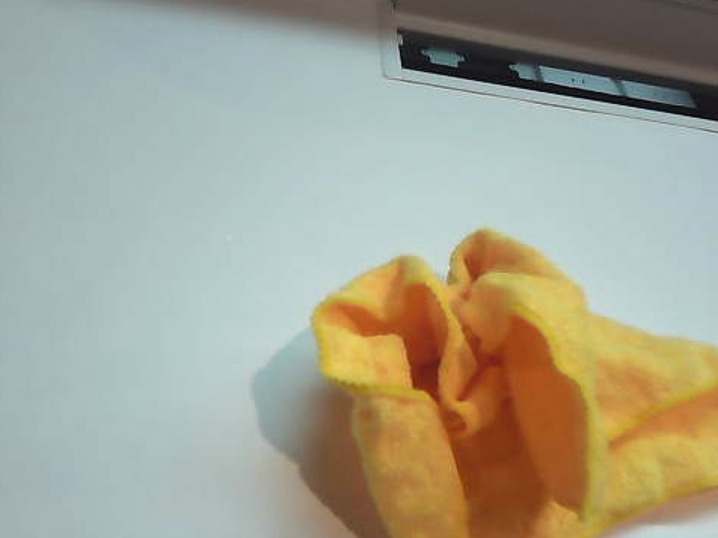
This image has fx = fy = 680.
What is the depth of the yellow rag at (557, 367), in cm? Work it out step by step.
Actual size ≈ 13.1 cm
Edge pixels: (512, 239), (613, 523)
Size in the image = sqrt((613 - 512)^2 + (523 - 239)^2) = 301 px
Distance = focal length * actual size / size in the image = 680 * 13.1 / 301 = 29.6 cm
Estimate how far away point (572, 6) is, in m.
0.572
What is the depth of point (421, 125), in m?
0.465
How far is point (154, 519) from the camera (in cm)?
25.7
